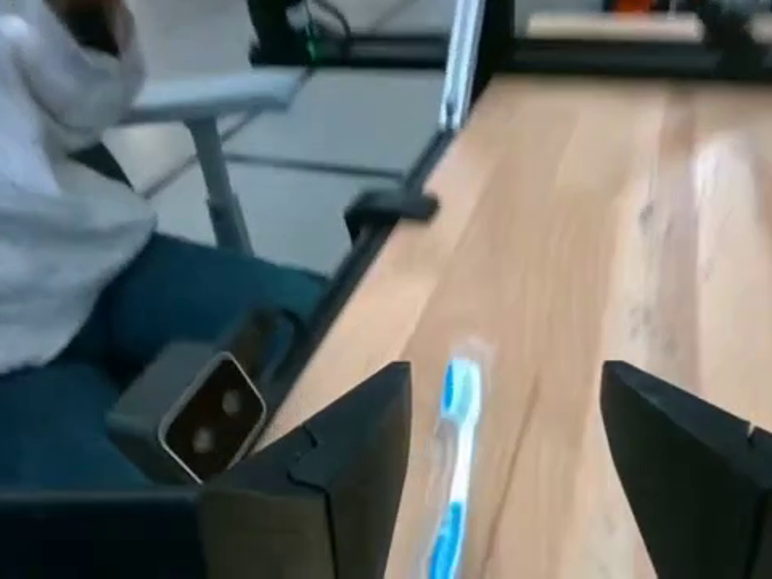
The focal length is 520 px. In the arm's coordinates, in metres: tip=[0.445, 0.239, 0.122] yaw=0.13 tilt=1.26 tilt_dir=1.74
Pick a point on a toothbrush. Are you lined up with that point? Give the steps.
Toothbrush: at (462, 383)
Spot straight below the gripper: below the picture
Offset right in the picture: about -0.018 m
Offset up in the picture: about 0.083 m
Picture right, in the arm's axes = (cos(yaw), sin(yaw)) = (cos(0.13), sin(0.13)) = (0.992, 0.130)
Picture up, in the arm's axes = (-sin(yaw), cos(yaw)) = (-0.130, 0.992)
Move = offset right * picture right + offset up * picture up = -0.018 * (0.992, 0.130) + 0.083 * (-0.130, 0.992) = (-0.029, 0.080) m
Target = tip + move = (0.445, 0.239) + (-0.029, 0.080) = (0.416, 0.319) m
Distance to move = sqrt((-0.029)^2 + 0.080^2) = 0.085 m
Lined up (within 0.02 m)? 0.085 >= 0.02, so no
